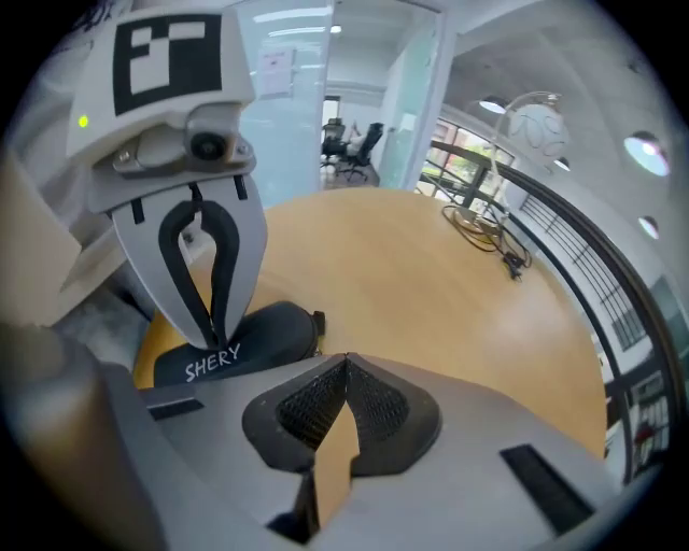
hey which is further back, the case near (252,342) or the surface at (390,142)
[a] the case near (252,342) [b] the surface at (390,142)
[b] the surface at (390,142)
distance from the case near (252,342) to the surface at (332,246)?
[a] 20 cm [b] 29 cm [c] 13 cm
[a] 20 cm
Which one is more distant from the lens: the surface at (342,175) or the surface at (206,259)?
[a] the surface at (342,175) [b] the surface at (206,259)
[a] the surface at (342,175)
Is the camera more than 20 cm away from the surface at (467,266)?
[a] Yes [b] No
[a] Yes
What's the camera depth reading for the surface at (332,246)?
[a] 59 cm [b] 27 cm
[b] 27 cm
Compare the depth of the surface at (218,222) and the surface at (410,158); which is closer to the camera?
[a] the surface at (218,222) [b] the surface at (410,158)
[a] the surface at (218,222)
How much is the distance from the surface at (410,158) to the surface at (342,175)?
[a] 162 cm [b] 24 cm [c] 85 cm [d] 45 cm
[a] 162 cm
